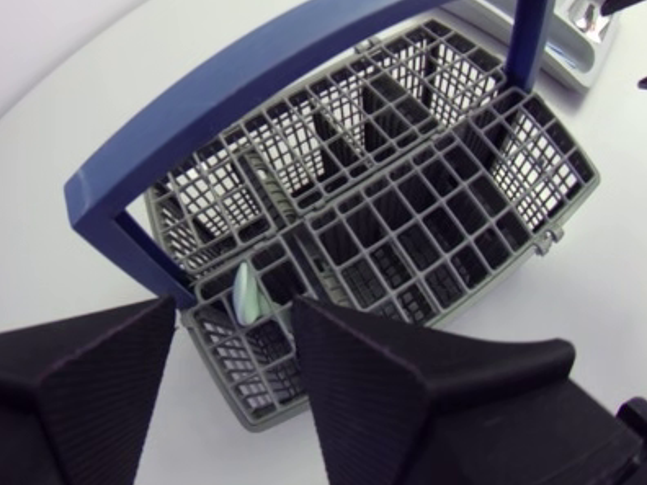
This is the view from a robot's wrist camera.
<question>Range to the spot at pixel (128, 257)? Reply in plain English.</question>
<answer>The spot at pixel (128, 257) lies at roughly 107 millimeters from the camera.</answer>
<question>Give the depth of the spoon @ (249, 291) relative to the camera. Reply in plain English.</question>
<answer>Seen from the camera, the spoon @ (249, 291) lies at a depth of 153 millimeters.</answer>
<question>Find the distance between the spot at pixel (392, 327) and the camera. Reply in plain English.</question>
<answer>The z-distance from the camera to the spot at pixel (392, 327) is 77 millimeters.</answer>
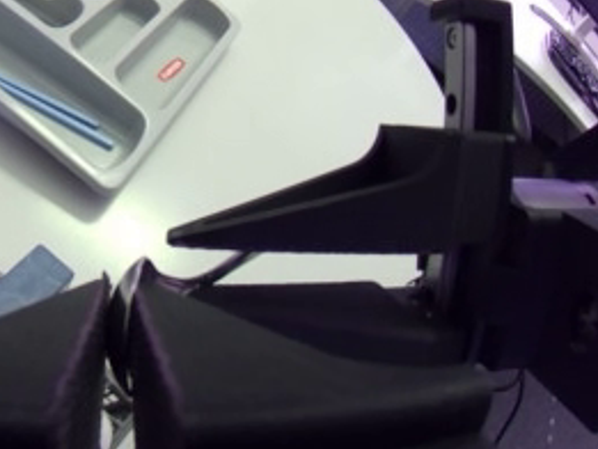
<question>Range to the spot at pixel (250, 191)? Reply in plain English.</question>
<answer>The spot at pixel (250, 191) lies at roughly 494 millimeters from the camera.</answer>
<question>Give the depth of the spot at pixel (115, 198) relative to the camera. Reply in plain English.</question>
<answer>Seen from the camera, the spot at pixel (115, 198) lies at a depth of 409 millimeters.</answer>
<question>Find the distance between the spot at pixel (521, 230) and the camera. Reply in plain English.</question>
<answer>The z-distance from the camera to the spot at pixel (521, 230) is 138 millimeters.</answer>
